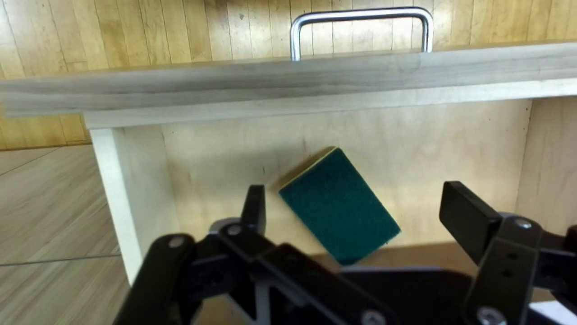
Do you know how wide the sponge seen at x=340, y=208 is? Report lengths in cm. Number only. 6.8
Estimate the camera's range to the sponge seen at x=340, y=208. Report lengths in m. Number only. 0.303
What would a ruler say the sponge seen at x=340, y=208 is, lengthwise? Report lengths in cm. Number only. 11.1
